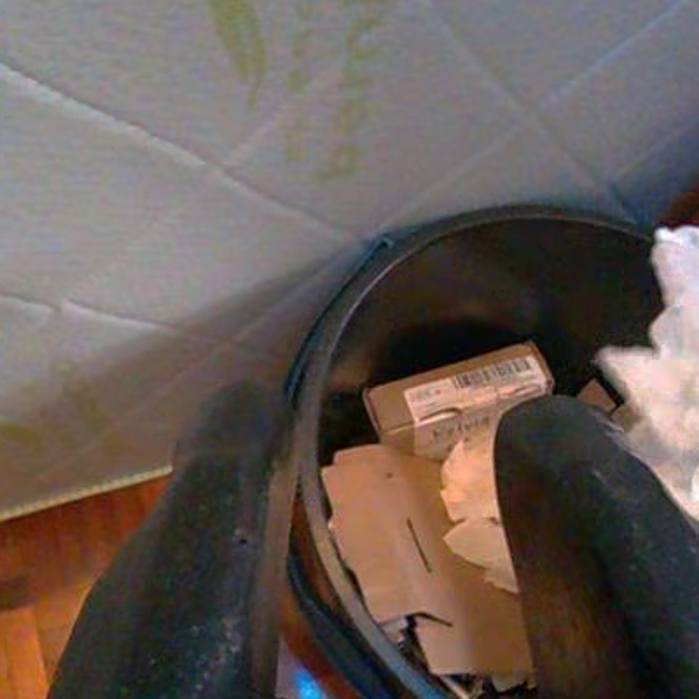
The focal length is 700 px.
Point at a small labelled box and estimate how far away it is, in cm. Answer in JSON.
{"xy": [423, 413], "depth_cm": 47.1}
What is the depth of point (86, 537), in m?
0.56
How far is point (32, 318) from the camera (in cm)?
32.6
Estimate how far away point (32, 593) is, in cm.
54.3
